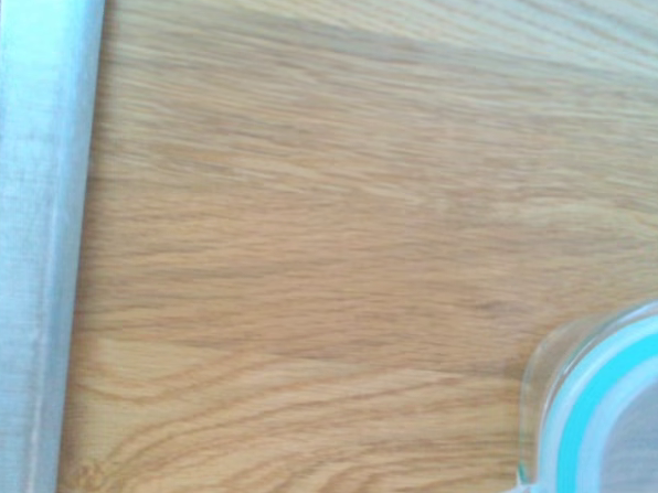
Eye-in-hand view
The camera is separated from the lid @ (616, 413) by 21.1 centimetres.
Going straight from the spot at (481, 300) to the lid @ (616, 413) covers 5.6 centimetres.
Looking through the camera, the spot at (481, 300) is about 21.1 centimetres away.
